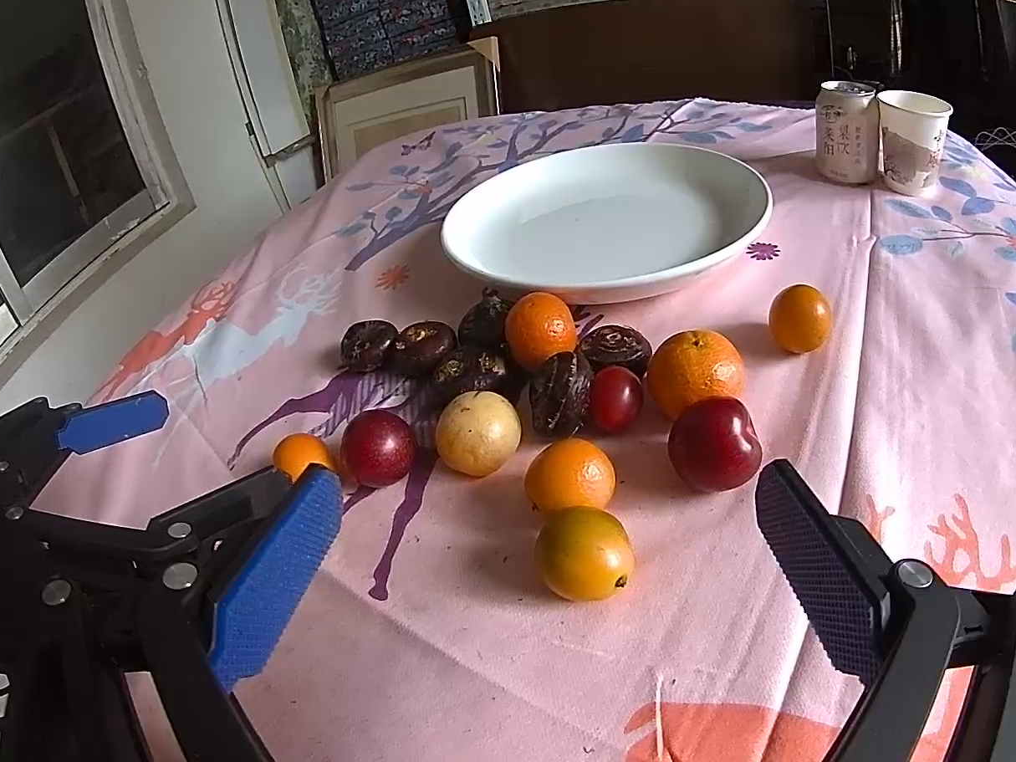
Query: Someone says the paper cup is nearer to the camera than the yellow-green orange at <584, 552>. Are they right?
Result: no
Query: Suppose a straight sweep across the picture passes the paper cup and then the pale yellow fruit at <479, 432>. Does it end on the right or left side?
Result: left
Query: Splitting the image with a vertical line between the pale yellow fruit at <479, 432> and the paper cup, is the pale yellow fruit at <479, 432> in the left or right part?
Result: left
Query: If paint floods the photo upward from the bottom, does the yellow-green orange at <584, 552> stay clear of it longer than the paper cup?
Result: no
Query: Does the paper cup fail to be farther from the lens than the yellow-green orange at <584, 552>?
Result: no
